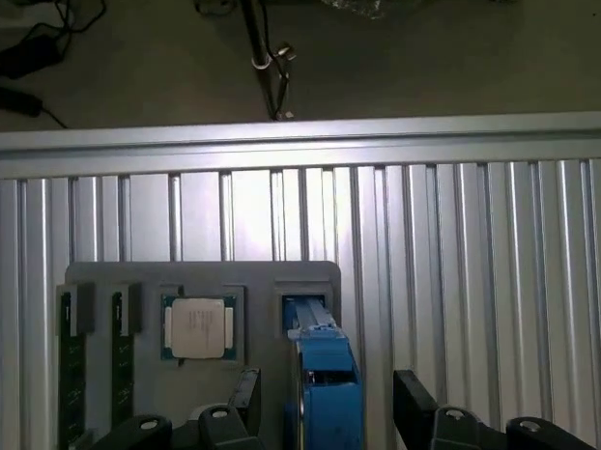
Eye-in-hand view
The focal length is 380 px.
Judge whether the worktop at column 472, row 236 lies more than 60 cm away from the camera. No.
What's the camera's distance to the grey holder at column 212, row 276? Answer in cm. Approx. 28.0 cm.
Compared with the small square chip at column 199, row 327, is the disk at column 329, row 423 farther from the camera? No.
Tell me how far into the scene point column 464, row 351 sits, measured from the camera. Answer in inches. Approx. 11.3 in.
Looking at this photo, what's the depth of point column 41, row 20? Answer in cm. Approx. 111.1 cm.
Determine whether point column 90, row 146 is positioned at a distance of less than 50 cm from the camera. Yes.
